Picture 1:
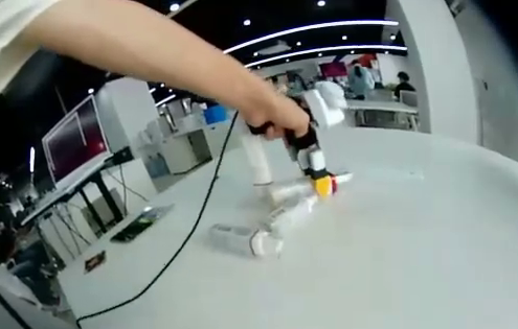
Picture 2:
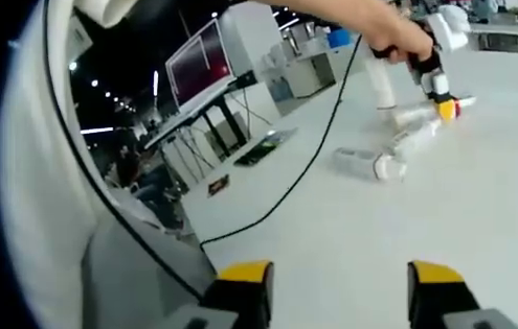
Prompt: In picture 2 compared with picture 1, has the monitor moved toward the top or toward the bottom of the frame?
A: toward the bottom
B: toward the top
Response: B: toward the top

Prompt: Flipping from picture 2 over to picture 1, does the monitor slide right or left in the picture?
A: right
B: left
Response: B: left

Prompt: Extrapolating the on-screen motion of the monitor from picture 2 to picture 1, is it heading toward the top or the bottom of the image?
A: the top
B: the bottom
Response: B: the bottom

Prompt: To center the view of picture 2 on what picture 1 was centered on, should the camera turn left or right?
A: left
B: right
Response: B: right

